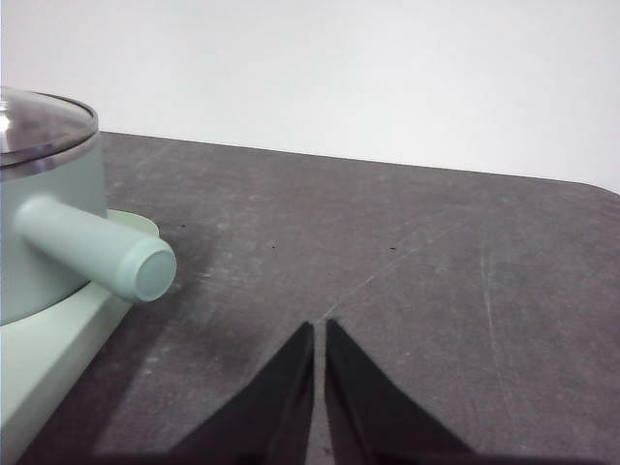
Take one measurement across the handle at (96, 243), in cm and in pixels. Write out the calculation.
Actual size ≈ 2.8 cm
Endpoints: (84, 275), (106, 219)
Size in pixels = √((106 − 84)² + (275 − 219)²) = 60 px
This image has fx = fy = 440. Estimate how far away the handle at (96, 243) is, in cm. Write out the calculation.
Distance from the camera = focal length × actual size ÷ size in pixels = 440 × 2.8 ÷ 60 = 20.5 cm
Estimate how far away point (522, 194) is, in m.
0.655
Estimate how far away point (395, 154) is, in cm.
72.2
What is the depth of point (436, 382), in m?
0.306
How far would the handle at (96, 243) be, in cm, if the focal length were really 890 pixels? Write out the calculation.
Distance from the camera = focal length × actual size ÷ size in pixels = 890 × 2.8 ÷ 60 = 41.5 cm
